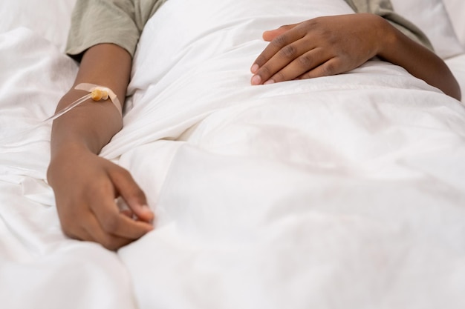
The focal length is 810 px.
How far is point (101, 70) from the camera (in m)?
1.400
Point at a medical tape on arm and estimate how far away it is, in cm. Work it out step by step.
Pixel: (100, 94)
Edges: (79, 84), (120, 104)
Span in pixels = √((120 − 79)² + (104 − 84)²) = 46 px
Real span ≈ 7.5 cm
Distance from the camera = focal length × real span ÷ span in pixels = 810 × 7.5 ÷ 46 = 132.1 cm
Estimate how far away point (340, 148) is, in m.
1.005
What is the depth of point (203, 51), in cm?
130.8
